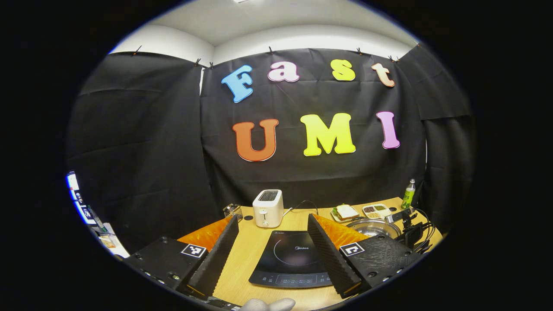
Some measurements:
<question>Give the depth of the point at column 315, row 254 relative to the camera.
Options: 33 centimeters | 68 centimeters</question>
<answer>33 centimeters</answer>
<question>Estimate how far from the lens the point at column 176, row 96 is.
Options: 150 centimeters | 32 centimeters | 69 centimeters</question>
<answer>69 centimeters</answer>
<question>what depth is the point at column 244, row 65 at
Options: 142 centimeters | 53 centimeters | 87 centimeters | 33 centimeters</question>
<answer>87 centimeters</answer>
<question>Depth to the point at column 359, row 70, please.
Options: 43 centimeters | 72 centimeters</question>
<answer>72 centimeters</answer>
<question>the depth at the point at column 334, row 179?
Options: 132 centimeters | 81 centimeters | 216 centimeters</question>
<answer>81 centimeters</answer>
<question>Please tell me the depth of the point at column 316, row 96 as seen from the camera.
Options: 82 centimeters | 51 centimeters</question>
<answer>82 centimeters</answer>
<question>i need the depth for the point at column 244, row 233
Options: 55 centimeters | 160 centimeters | 272 centimeters | 94 centimeters</question>
<answer>55 centimeters</answer>
<question>Find the distance between the point at column 244, row 65 and the point at column 334, row 179.
Options: 60 centimeters | 120 centimeters</question>
<answer>120 centimeters</answer>
